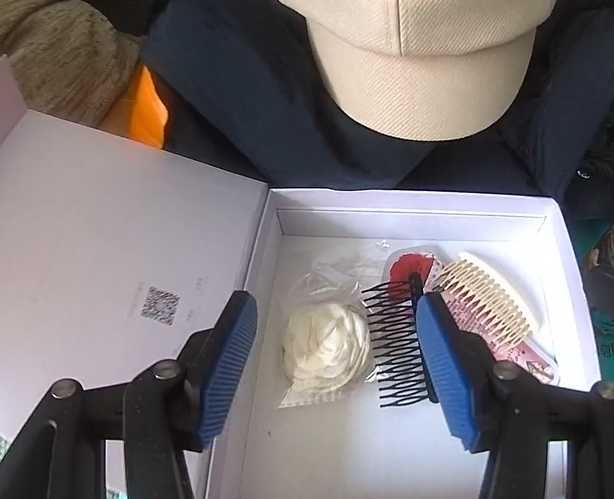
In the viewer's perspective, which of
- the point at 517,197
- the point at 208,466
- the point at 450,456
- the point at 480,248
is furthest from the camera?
the point at 480,248

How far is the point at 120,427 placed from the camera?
0.237 ft

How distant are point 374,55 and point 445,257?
0.564ft

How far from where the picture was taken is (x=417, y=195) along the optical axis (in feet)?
0.837

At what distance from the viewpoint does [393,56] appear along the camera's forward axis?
0.173 metres

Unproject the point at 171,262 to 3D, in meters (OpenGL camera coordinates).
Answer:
(-0.083, -0.010, -0.217)

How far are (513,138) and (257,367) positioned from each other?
258mm

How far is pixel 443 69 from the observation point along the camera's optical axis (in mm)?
167

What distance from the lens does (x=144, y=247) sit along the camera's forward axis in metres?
0.215

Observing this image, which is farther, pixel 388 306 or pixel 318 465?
pixel 388 306

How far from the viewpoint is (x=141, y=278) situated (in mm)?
206

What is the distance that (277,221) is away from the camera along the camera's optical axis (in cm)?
29.0

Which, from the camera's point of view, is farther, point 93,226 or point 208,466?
point 93,226

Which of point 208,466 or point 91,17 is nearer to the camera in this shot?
point 208,466

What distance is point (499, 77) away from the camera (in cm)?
17.1

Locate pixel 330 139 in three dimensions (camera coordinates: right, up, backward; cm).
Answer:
(1.4, 6.8, -22.1)

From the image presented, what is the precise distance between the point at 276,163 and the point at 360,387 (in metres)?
0.162

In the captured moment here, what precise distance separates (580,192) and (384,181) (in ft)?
0.565

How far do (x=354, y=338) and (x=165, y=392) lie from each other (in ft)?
0.580

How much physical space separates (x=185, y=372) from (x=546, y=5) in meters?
0.212

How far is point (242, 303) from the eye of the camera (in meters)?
0.117

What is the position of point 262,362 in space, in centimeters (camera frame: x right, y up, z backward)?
(-3.2, -8.1, -25.4)

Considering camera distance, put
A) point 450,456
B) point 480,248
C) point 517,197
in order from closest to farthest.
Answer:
point 450,456 < point 517,197 < point 480,248
